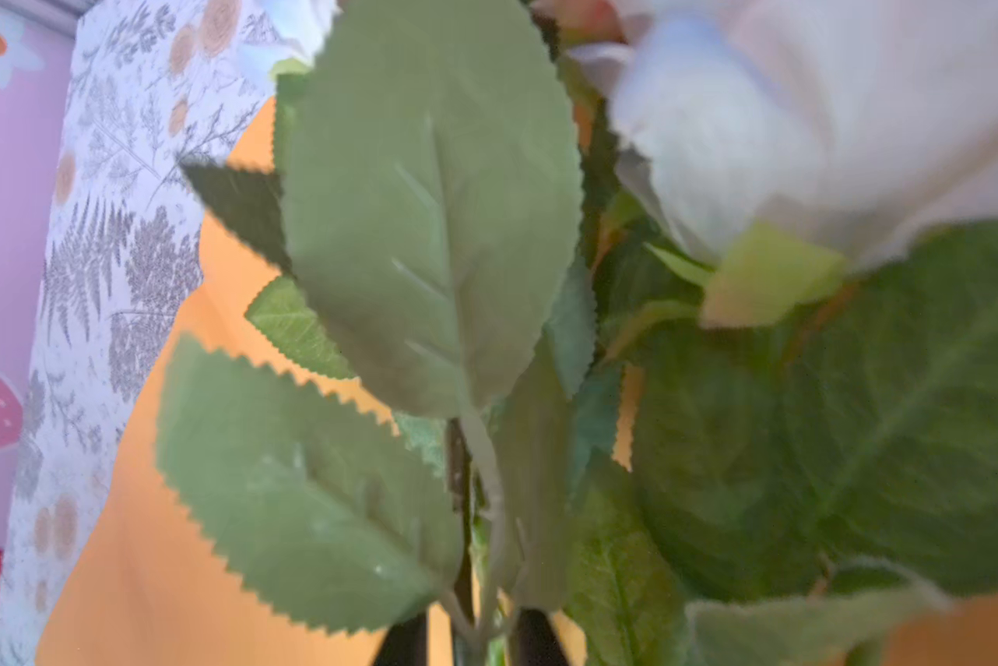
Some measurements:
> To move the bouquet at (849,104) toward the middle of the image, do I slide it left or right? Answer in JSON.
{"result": "left"}
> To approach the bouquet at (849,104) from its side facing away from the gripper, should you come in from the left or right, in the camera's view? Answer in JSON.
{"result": "right"}
